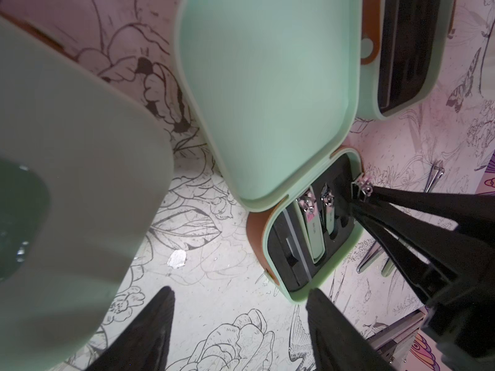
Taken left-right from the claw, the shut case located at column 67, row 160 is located 2.2 in to the left.
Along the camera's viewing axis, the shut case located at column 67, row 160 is 2.6 in out.
